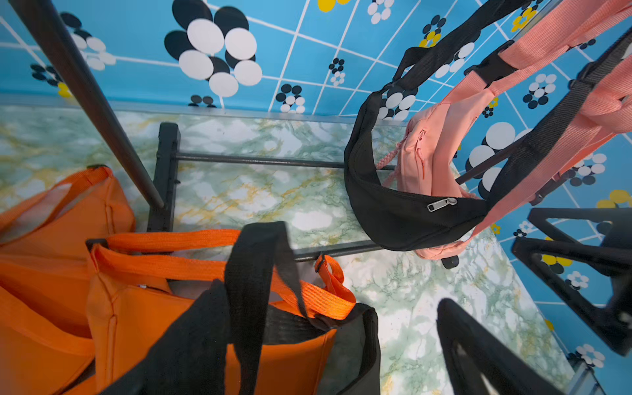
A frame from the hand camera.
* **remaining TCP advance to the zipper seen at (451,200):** 229 millimeters.
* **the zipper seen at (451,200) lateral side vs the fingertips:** Right.
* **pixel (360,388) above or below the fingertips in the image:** Below.
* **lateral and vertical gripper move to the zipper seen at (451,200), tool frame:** 190 millimeters to the right; 84 millimeters down.
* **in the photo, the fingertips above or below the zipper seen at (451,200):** Below.
